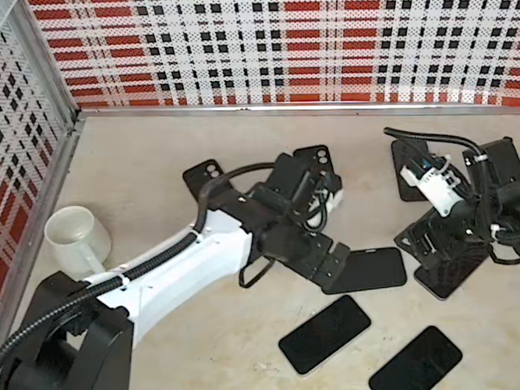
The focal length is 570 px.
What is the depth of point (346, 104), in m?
1.284
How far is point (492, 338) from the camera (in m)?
0.918
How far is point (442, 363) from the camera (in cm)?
88.0
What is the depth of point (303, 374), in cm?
86.9
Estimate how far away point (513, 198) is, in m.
0.691
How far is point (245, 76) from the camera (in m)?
1.235
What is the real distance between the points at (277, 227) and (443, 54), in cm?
69.5
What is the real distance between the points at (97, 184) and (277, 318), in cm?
46.5
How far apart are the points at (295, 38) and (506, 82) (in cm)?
47.1
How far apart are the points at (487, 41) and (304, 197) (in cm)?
64.1
